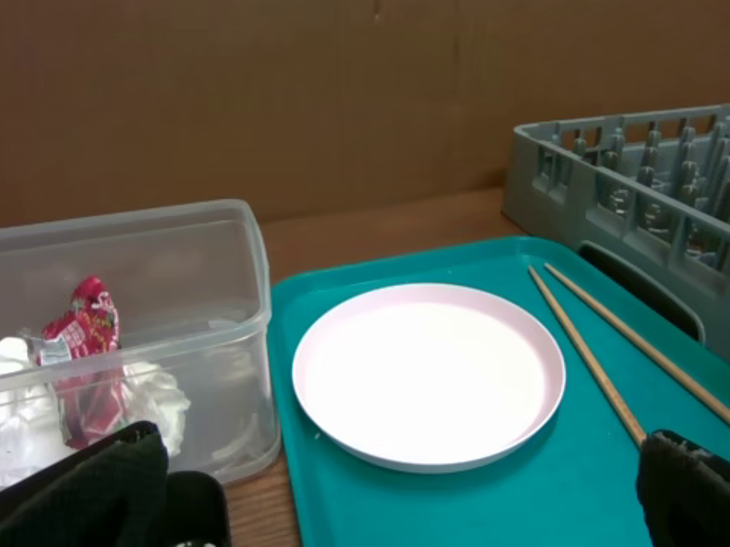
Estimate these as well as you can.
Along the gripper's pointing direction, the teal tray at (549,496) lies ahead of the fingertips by 0.12 meters.
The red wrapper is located 0.32 meters from the end effector's fingertips.
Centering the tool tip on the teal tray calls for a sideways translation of 0.08 meters to the right.
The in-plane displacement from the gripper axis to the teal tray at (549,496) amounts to 0.08 meters to the right and 0.16 meters down.
